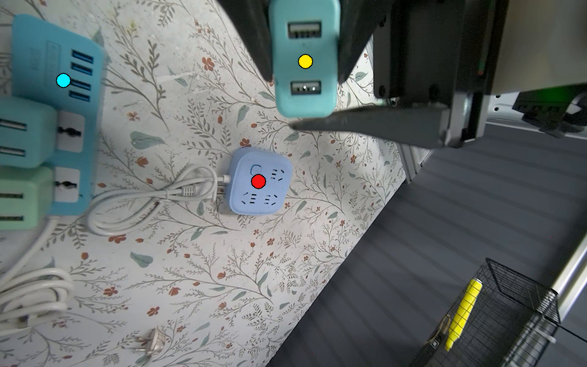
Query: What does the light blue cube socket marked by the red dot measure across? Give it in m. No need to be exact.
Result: about 0.10 m
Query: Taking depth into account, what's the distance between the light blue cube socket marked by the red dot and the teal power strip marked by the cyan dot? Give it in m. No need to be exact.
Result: about 0.21 m
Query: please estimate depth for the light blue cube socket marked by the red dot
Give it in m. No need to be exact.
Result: about 0.32 m
